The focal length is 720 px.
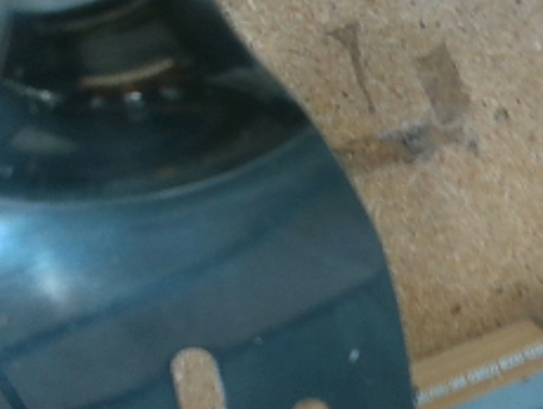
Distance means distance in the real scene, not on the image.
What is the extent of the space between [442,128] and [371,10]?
1.67 inches

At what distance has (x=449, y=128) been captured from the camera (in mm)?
229

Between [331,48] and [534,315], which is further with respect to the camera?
[534,315]

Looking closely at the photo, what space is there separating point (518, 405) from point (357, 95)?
101 mm

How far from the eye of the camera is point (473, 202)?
23.4 cm

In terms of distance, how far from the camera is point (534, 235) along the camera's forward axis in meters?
0.237

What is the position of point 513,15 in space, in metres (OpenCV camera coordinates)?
(0.073, -0.057, 0.222)

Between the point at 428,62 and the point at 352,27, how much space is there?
0.026m

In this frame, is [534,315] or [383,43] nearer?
[383,43]

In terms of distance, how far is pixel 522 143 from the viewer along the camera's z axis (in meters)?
0.231

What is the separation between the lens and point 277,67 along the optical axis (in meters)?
0.222

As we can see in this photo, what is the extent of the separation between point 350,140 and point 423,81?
2.8 cm

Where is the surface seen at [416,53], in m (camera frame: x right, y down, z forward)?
(0.044, -0.046, 0.223)

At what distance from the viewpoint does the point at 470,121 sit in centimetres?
22.8

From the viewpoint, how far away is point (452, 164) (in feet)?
0.758

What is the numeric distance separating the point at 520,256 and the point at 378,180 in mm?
53

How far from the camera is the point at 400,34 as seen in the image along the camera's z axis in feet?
0.728

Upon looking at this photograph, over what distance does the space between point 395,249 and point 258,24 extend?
0.274 ft

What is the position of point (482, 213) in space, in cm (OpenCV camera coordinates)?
(6.8, 0.3, 23.5)

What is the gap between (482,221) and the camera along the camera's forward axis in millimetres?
235
